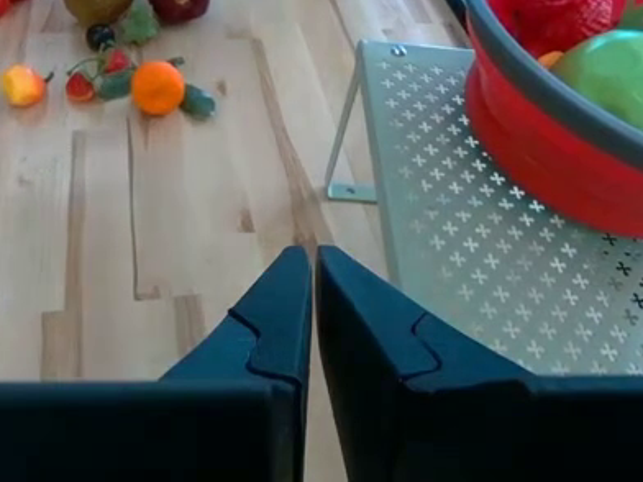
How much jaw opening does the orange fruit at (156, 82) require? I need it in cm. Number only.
4.2

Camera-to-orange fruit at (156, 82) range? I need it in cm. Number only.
42.5

